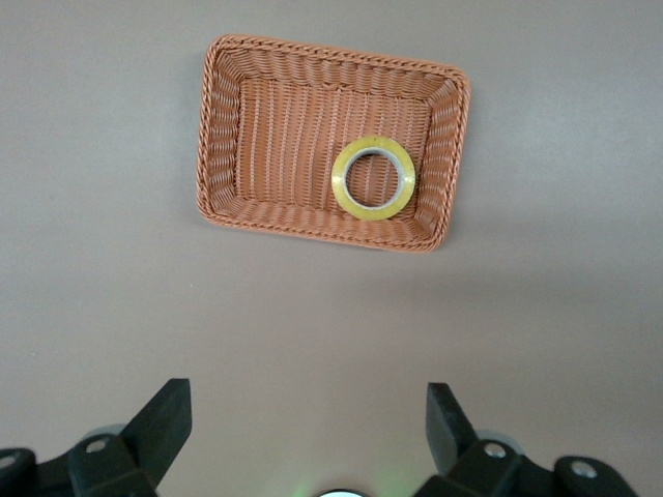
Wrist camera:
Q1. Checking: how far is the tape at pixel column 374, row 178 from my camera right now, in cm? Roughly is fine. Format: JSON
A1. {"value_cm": 60}

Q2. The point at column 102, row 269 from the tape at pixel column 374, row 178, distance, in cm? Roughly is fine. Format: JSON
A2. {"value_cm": 45}

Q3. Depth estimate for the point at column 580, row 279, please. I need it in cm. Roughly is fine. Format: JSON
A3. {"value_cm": 62}

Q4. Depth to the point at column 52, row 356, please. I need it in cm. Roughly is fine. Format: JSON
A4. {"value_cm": 66}

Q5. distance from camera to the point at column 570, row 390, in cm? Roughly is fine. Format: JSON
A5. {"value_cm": 65}

